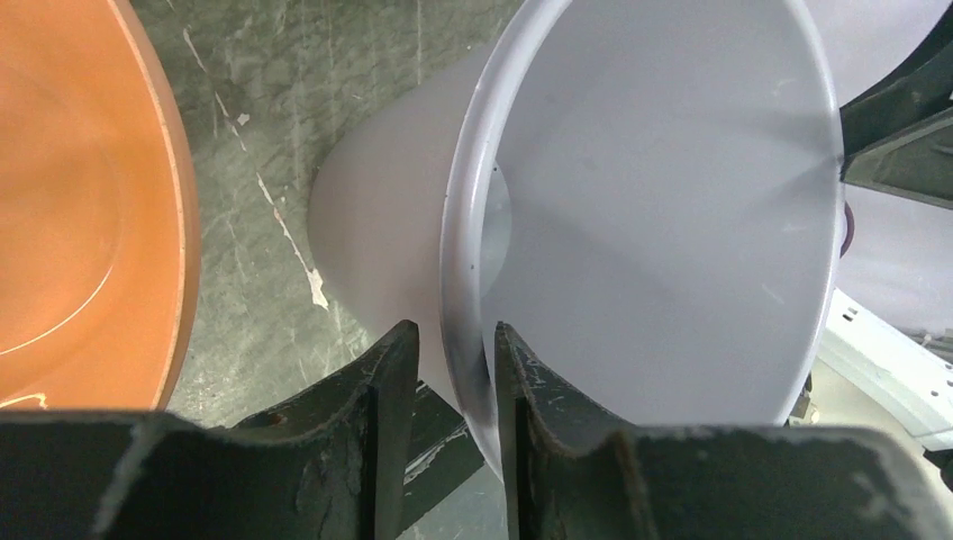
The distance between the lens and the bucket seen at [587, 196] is 31 cm.
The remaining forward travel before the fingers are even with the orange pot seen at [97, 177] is 15 cm.
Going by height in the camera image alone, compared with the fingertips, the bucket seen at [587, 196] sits higher.
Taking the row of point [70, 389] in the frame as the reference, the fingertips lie above it.
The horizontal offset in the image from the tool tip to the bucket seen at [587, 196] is 8 cm to the right.
